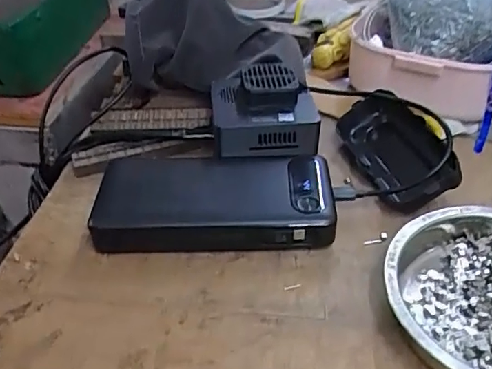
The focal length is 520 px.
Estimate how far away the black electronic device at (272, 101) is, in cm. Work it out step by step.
Edge pixels: (212, 120), (320, 120)
Actual size: about 7.9 cm
Apparent size = 320 - 212 = 108 px
Distance = focal length * actual size / apparent size = 520 * 7.9 / 108 = 38.0 cm
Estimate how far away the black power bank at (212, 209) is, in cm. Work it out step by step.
Edge pixels: (93, 204), (335, 203)
Actual size: about 16.1 cm
Apparent size = sqrt((335 - 93)^2 + (204 - 203)^2) = 242 px
Distance = focal length * actual size / apparent size = 520 * 16.1 / 242 = 34.6 cm
